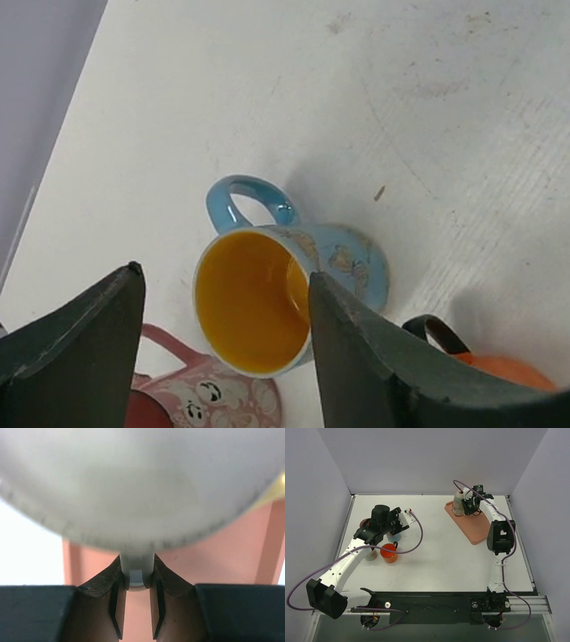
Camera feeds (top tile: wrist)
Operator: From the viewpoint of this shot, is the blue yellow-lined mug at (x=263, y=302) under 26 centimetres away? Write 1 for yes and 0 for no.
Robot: 0
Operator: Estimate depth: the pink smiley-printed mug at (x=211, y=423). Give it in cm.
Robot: 34.3 centimetres.
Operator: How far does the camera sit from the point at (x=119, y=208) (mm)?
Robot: 513 millimetres.
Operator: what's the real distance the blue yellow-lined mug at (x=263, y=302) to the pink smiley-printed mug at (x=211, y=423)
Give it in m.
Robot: 0.087 metres.
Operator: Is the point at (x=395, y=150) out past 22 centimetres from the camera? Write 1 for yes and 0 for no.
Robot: 1
